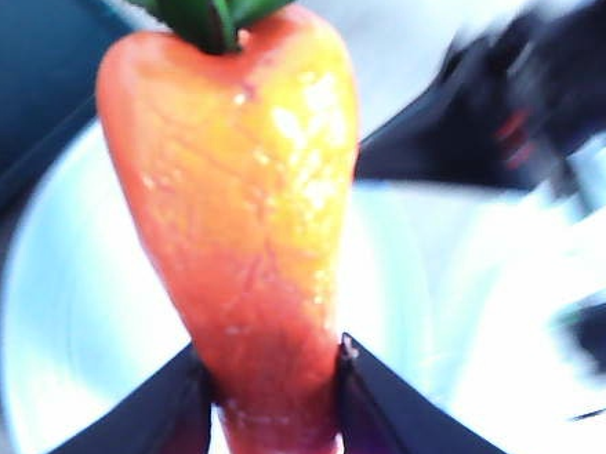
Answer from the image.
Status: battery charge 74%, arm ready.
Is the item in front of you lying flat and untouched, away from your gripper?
No, it is between your gripper's fingers.
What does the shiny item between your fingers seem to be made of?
Glossy plastic, by the look of it.
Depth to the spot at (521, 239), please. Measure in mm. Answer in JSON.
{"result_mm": 514}
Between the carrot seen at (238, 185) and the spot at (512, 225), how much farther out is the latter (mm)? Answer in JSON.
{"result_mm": 434}
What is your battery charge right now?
My battery charge is 74%.
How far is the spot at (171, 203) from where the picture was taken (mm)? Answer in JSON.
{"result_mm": 85}
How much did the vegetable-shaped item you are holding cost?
I can't tell its price from the photo.
